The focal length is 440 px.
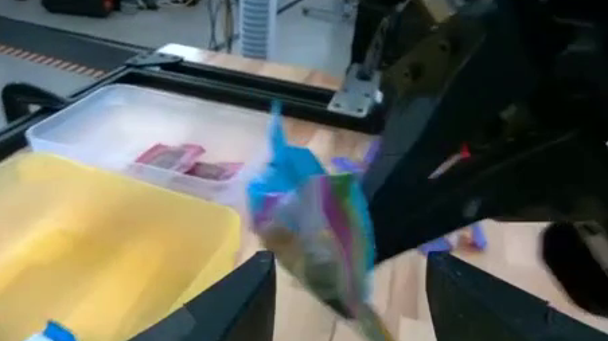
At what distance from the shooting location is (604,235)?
0.460ft

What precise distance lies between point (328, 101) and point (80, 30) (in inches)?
137.55

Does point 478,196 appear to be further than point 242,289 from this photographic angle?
Yes

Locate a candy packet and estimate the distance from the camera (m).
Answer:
[316,235], 0.100 m

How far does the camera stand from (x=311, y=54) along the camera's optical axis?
127.31 inches

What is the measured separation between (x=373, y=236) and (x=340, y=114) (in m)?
0.44

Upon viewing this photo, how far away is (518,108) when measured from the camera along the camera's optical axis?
135mm

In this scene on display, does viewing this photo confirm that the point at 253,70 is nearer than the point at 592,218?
No

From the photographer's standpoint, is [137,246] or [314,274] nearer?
[314,274]

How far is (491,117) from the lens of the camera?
0.12 metres

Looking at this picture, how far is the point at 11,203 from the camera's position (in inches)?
13.19

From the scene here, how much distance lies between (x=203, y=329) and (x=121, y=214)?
0.30 m

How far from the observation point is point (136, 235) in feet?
1.12

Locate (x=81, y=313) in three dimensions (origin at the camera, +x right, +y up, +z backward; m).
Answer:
(-0.152, -0.098, -0.293)

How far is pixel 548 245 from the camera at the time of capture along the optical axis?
17.3 cm

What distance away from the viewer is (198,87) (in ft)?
1.93

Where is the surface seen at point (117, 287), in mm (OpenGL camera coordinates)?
(-136, -86, -315)

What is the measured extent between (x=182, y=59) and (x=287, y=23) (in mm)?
3358
